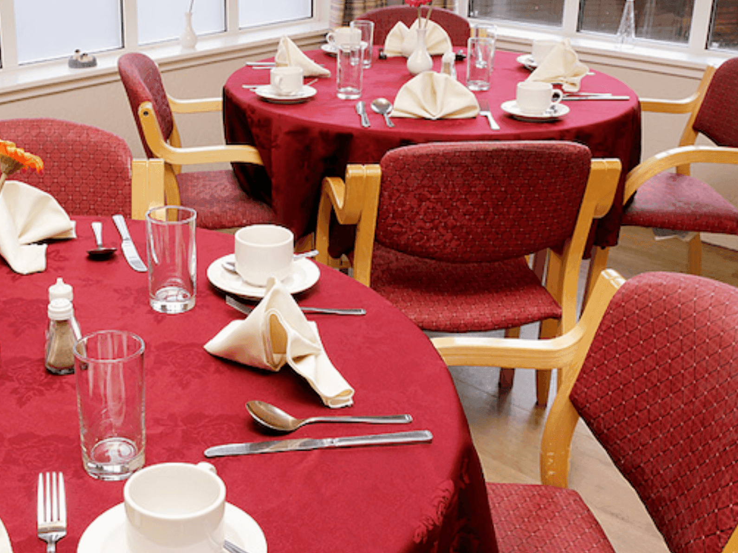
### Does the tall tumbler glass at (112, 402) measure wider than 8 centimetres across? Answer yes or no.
No

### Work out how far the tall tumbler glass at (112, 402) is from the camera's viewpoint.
138 centimetres, roughly.

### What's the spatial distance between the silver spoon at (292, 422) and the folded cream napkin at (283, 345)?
I'd say 12 centimetres.

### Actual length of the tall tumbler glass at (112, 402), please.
14 centimetres end to end.

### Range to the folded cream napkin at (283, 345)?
156 centimetres from the camera.

